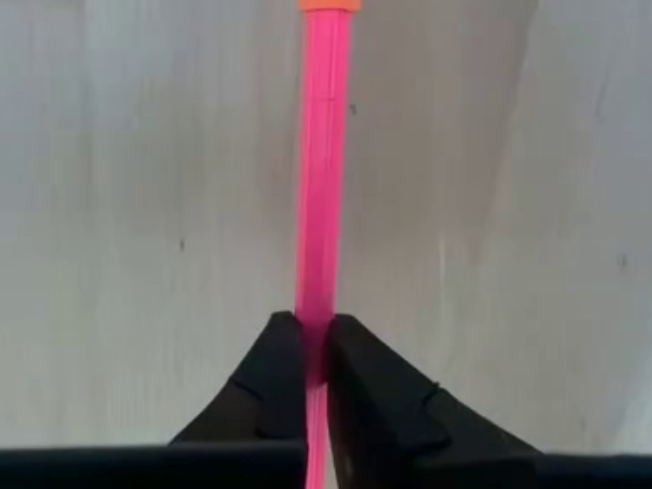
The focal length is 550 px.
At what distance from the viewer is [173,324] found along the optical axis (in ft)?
0.44

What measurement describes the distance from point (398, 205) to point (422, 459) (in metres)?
0.07

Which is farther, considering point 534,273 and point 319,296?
point 534,273

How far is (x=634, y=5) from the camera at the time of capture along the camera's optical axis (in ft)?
0.37

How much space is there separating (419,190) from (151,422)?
0.09 meters

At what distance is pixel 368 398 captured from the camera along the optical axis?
0.07 metres

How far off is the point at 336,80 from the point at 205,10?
3.5 cm

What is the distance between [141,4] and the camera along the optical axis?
10.8 centimetres

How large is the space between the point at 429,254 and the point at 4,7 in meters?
0.11

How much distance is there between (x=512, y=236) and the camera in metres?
0.13

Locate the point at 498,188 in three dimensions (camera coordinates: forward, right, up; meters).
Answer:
(0.126, 0.038, 0.012)

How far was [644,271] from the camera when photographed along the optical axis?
134 millimetres

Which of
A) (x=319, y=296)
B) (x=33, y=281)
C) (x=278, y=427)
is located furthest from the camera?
(x=33, y=281)

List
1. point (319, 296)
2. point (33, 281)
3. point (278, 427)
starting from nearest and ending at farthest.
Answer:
point (278, 427) < point (319, 296) < point (33, 281)

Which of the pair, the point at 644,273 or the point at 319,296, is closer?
the point at 319,296

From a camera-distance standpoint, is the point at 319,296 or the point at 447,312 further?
the point at 447,312

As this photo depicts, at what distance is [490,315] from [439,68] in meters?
0.06

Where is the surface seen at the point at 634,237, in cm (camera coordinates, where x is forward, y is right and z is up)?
(13.1, 7.0, 0.2)

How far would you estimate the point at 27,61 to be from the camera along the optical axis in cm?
11.1

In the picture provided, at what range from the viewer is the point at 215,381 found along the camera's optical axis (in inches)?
5.51

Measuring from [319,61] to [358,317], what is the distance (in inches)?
2.52

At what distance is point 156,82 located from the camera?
0.11m

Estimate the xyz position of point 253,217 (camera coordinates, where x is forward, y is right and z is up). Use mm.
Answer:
(125, -17, 6)
